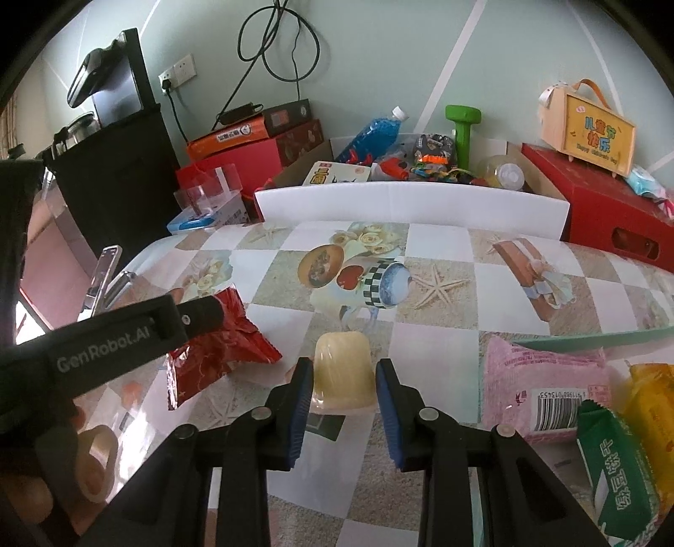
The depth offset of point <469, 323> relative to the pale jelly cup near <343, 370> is 4.5 cm.
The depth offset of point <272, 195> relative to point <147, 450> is 19.2 cm.
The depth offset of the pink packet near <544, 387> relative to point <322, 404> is -3.9 cm.
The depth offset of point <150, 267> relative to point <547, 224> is 10.4 cm.
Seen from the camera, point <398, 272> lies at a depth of 20.9 cm.
